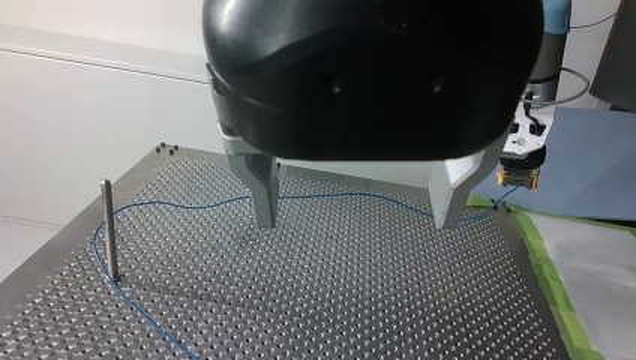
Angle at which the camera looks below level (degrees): 27
